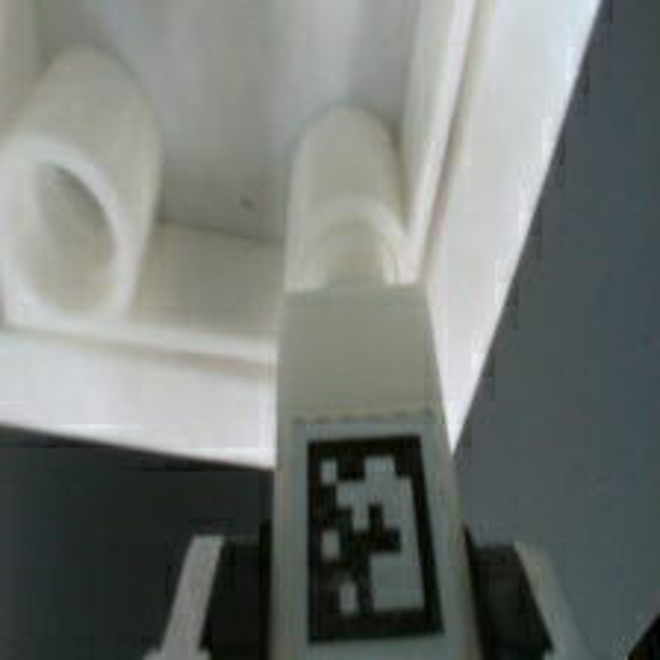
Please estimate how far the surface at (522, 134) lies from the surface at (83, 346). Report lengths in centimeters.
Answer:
11.2
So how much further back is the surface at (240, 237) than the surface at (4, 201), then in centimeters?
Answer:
3.5
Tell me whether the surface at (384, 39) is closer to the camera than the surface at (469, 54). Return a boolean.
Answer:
False
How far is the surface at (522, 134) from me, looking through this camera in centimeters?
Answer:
10.2
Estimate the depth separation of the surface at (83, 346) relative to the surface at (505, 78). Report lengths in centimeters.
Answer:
2.6
